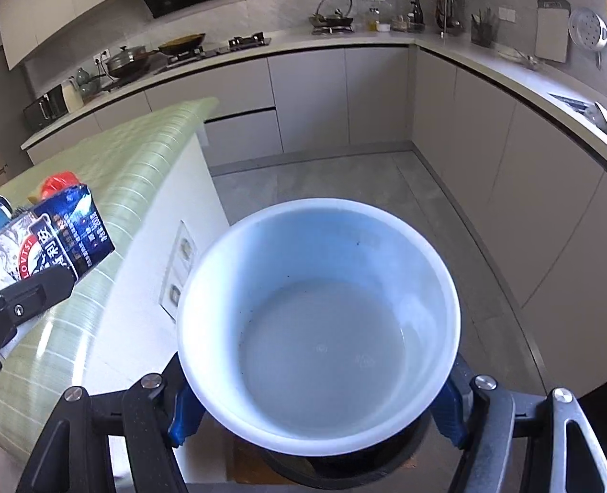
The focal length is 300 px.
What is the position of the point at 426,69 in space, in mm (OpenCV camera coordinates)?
(654, -956, 1274)

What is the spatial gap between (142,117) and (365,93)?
136.1 centimetres

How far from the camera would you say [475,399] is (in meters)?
0.064

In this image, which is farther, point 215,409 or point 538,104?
point 538,104

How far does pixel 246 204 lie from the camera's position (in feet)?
5.458

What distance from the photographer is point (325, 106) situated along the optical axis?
160.3cm

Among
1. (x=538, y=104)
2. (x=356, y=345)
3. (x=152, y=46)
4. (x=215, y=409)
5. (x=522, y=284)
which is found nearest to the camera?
(x=215, y=409)

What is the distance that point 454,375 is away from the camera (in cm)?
7.2

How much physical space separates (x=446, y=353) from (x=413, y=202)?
5.093ft

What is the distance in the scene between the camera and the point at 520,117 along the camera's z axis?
0.709 metres

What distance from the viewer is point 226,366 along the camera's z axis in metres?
0.092

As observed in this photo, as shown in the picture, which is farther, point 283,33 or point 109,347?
point 283,33

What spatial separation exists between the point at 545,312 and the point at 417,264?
1.049 meters

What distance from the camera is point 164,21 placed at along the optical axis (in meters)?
1.454

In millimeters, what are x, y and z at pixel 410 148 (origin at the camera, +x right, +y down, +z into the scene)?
(715, -663, 1819)

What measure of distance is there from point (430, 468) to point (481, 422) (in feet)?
3.178

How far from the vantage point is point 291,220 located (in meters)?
0.105

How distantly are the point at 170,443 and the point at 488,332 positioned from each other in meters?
1.200

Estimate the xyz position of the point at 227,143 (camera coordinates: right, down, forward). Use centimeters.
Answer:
(-49.1, -65.5, 175.3)

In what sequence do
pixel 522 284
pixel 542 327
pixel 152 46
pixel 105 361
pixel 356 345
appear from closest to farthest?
pixel 356 345
pixel 105 361
pixel 542 327
pixel 522 284
pixel 152 46

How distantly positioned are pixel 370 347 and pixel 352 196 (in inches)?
60.31

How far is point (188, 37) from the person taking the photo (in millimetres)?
1416

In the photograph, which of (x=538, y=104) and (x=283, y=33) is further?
(x=283, y=33)
